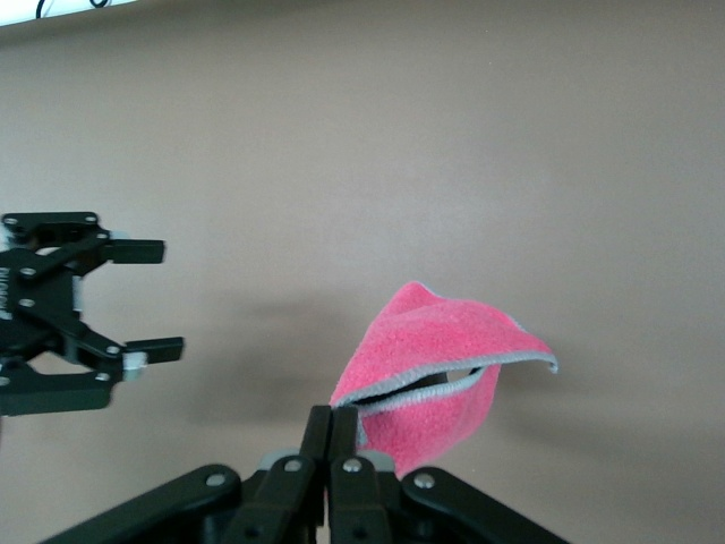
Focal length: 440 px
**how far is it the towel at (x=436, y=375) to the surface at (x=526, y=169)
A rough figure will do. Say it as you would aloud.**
Sixteen inches.

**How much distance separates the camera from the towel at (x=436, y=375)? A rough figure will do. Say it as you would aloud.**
Seven inches.

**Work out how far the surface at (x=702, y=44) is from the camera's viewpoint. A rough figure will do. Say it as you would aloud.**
Eighteen inches.

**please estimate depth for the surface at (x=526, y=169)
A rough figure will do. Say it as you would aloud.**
Twenty inches.

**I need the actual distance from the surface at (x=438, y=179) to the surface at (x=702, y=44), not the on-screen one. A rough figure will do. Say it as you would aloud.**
Twelve inches.

